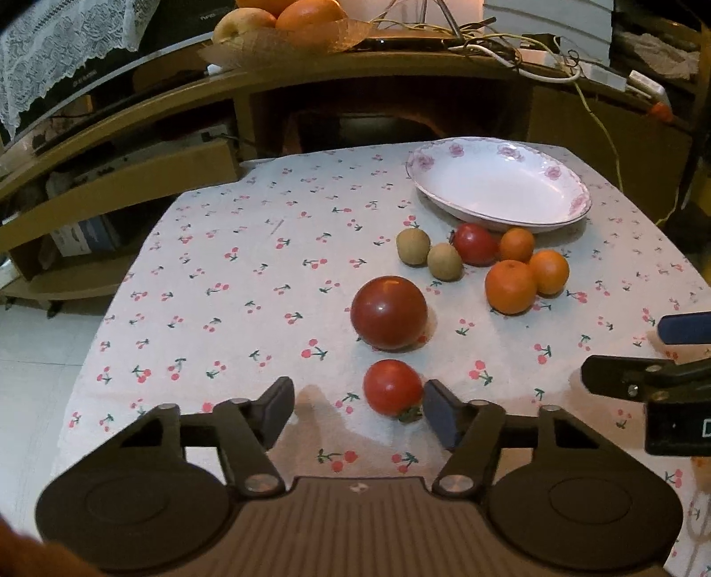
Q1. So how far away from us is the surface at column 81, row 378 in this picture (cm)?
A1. 18.0

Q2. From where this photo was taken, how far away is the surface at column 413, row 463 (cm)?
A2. 14.4

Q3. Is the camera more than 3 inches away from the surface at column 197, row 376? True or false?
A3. true

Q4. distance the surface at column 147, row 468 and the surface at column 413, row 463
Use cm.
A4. 12.2

